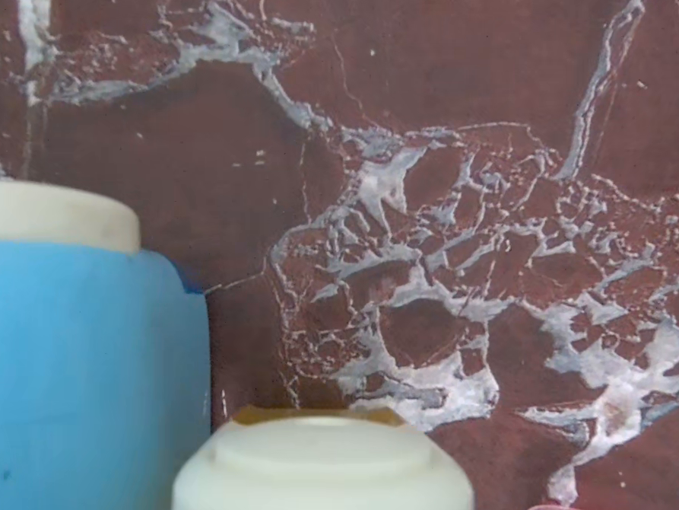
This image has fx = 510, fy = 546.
Is the camera more than 9 inches away from the point at (537,141)?
A. No
B. Yes

A

Would you say the point at (12,499) sits under 2 inches away from the camera?
A. Yes
B. No

B

Check whether the distance from the camera to the point at (128,329) exceeds 7 inches.
A. Yes
B. No

B

How far would I have to move to get from the point at (128,329) to the point at (382,313) in a straight line?
A. 3.5 inches
B. 1.6 inches

A

From where this photo was taken, how far away is the point at (308,46)?
A. 12.6 inches
B. 1.8 inches
C. 6.6 inches
D. 3.5 inches

C

How far does the point at (12,499) sit from the point at (657,500)?
A. 7.1 inches
B. 15.4 inches

A

